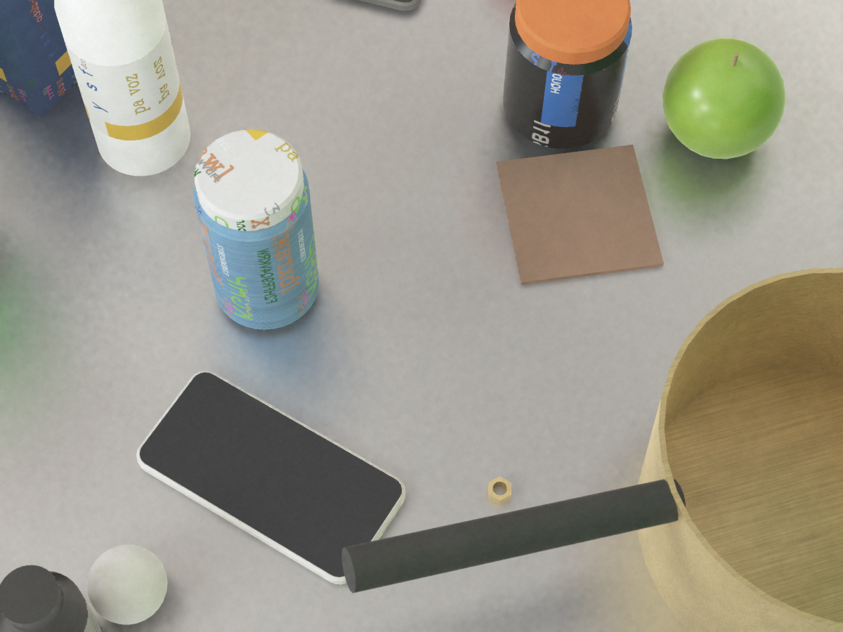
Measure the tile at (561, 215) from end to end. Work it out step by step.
Actual span: about 8.9 cm
Opposite edges: (509, 223), (648, 204)
Apparent span = sqrt((648 - 509)^2 + (223 - 204)^2) = 140 px
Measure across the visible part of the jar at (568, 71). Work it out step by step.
Actual span: about 7.2 cm
Opposite edges: (506, 66), (623, 76)
Apparent span = sqrt((623 - 506)^2 + (76 - 66)^2) = 117 px
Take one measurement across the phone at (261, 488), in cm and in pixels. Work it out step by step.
Actual span: about 7.1 cm
Opposite edges: (239, 527), (302, 422)
Apparent span = sqrt((302 - 239)^2 + (527 - 422)^2) = 122 px
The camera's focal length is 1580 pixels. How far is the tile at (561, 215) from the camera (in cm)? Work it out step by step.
Depth = focal length * actual span / apparent span = 1580 * 8.9 / 140 = 100.4 cm
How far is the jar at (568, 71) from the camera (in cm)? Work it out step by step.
Depth = focal length * actual span / apparent span = 1580 * 7.2 / 117 = 97.2 cm
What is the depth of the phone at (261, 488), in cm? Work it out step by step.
Depth = focal length * actual span / apparent span = 1580 * 7.1 / 122 = 92.0 cm
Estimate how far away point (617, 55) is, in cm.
94.5
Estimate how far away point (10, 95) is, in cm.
102.8
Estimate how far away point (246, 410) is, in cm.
91.8
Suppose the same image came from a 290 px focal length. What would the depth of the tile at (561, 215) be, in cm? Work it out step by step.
Depth = focal length * actual span / apparent span = 290 * 8.9 / 140 = 18.4 cm
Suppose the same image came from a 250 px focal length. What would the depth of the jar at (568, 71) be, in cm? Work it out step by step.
Depth = focal length * actual span / apparent span = 250 * 7.2 / 117 = 15.4 cm
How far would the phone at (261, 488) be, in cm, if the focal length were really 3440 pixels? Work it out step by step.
Depth = focal length * actual span / apparent span = 3440 * 7.1 / 122 = 200.2 cm
